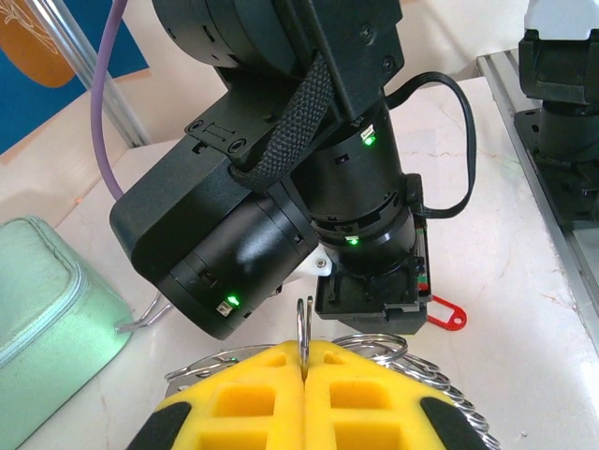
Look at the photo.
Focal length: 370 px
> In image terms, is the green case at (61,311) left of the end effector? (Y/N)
Y
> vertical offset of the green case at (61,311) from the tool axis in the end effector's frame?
Down: 13.3 cm.
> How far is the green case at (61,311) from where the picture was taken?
31.6 cm.
